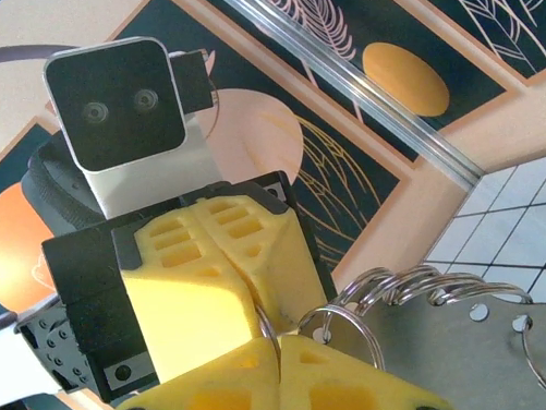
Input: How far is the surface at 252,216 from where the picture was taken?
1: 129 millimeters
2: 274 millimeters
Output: 1
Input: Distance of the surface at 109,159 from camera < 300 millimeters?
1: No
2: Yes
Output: 2
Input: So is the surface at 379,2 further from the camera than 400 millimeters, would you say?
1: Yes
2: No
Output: 1
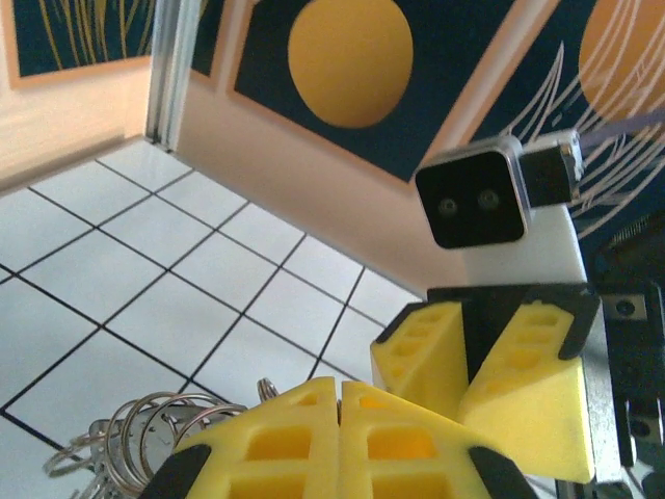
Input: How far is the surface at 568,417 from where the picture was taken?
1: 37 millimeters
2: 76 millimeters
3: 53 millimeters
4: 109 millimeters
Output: 4
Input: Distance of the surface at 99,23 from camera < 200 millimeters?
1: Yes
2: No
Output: 2
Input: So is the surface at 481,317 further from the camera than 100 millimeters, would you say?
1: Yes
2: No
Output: 1
